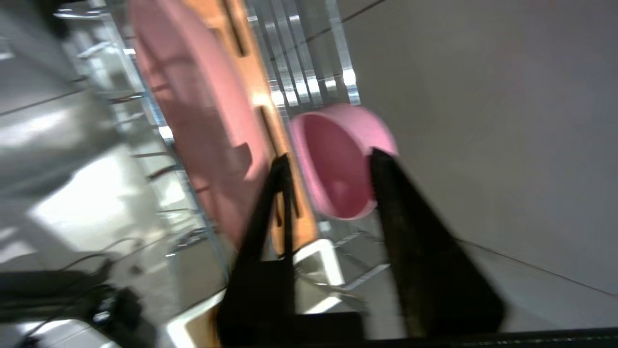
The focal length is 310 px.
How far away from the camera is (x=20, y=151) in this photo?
28.08 inches

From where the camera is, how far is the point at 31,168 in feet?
2.365

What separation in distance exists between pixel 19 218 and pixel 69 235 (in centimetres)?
10.2

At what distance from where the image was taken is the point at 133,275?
810 mm

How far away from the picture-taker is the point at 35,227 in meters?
0.721

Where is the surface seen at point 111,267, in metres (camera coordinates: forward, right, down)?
(0.788, -0.491, 0.226)

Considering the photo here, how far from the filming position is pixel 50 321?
524 mm

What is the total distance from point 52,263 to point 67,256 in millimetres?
29

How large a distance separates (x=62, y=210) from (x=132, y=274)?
0.738 feet

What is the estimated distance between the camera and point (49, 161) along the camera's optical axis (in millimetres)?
738

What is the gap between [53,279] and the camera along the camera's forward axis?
2.404 ft

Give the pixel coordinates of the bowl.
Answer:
(338, 164)

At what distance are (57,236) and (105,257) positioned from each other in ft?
0.376

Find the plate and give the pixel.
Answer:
[193, 120]

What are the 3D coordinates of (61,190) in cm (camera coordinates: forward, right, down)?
(74.6, -58.6, 3.2)

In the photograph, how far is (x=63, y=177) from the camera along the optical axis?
2.454ft
